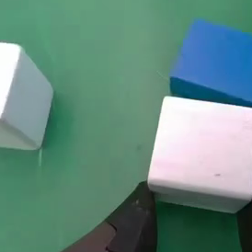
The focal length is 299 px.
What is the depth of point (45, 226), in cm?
11.1
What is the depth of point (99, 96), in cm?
12.7
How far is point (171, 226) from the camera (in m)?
0.111
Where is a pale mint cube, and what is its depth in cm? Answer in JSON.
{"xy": [204, 153], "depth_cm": 9.1}
